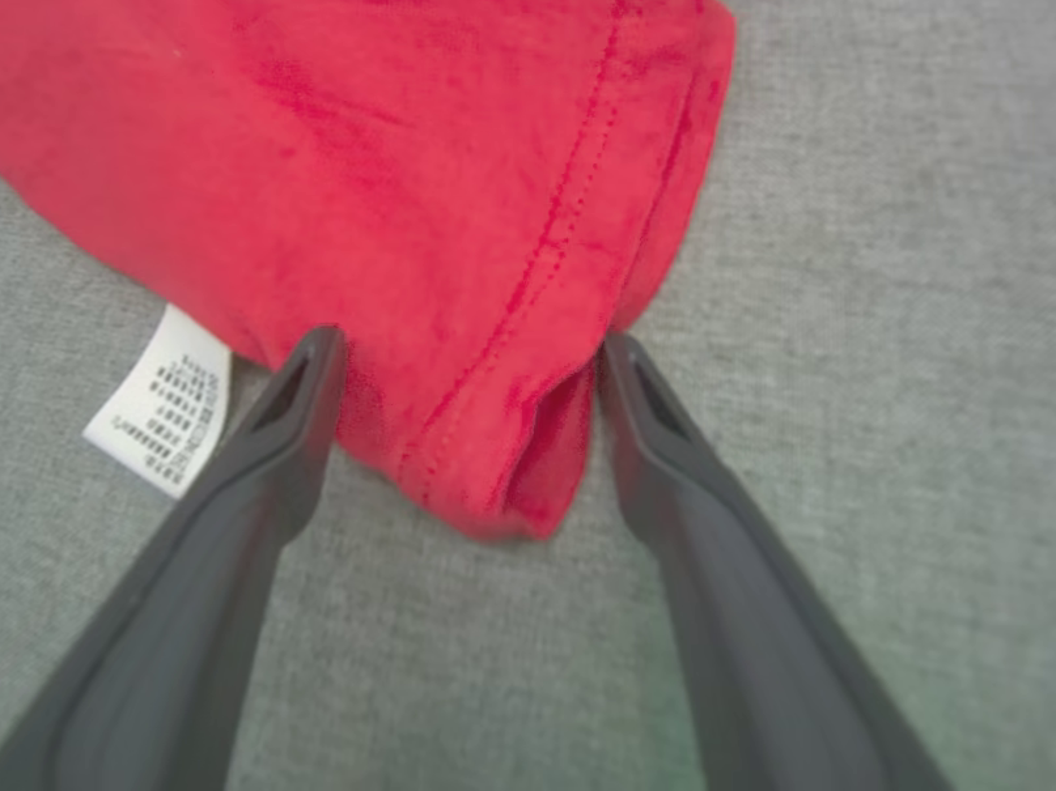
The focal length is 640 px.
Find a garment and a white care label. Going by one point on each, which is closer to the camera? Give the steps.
Garment: at (331, 73), depth ≈ 13.7 cm
White care label: at (157, 426), depth ≈ 11.4 cm
Depths: 11.4 < 13.7
Answer: white care label
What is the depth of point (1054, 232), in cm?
9.7
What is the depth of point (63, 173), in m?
0.143
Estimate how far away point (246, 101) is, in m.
0.137
